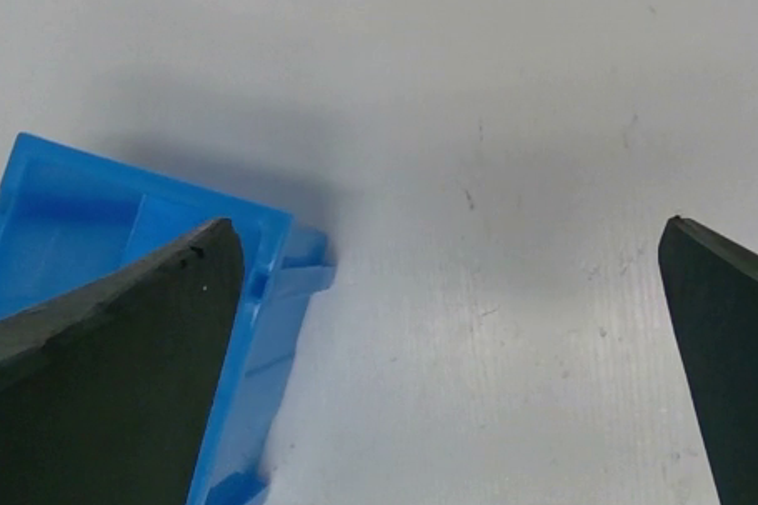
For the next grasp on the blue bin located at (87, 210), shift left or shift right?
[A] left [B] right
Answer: [A] left
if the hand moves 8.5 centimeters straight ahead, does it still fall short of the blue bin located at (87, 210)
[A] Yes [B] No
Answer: [A] Yes
